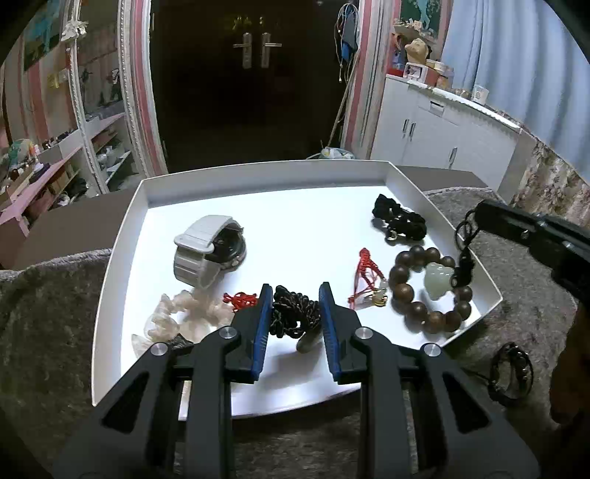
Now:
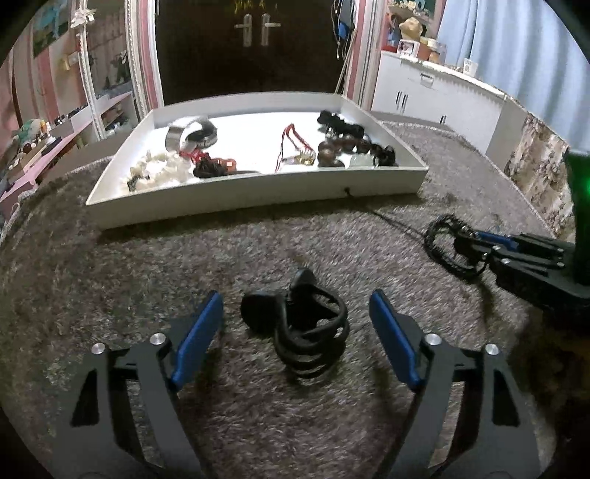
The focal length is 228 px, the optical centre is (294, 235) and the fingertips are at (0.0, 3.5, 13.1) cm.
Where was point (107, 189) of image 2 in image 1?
[107, 352]
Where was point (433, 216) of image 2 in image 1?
[495, 344]
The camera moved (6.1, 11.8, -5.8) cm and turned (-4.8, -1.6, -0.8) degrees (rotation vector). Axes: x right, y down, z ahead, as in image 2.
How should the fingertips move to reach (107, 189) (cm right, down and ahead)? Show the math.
Match in image 1: (107, 352)
Lens distortion: too large to triangulate
Estimated depth ≈ 17.3 cm
Right of the camera ≈ -19.4 cm
Down from the camera ≈ -4.8 cm
From the fingertips = (right, down, depth) - fingertips = (-19.4, -4.8, 17.3) - (0.0, 3.5, 13.1) = (-19.4, -8.3, 4.2) cm
Between the fingers? no
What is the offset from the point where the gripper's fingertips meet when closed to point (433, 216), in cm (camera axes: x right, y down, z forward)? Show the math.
Match in image 1: (495, 344)
Lens distortion: too large to triangulate
Estimated depth ≈ 19.7 cm
Right of the camera ≈ 13.9 cm
Down from the camera ≈ -1.8 cm
From the fingertips = (right, down, depth) - fingertips = (13.9, -1.8, 19.7) - (0.0, 3.5, 13.1) = (13.9, -5.3, 6.6) cm
Between the fingers? no
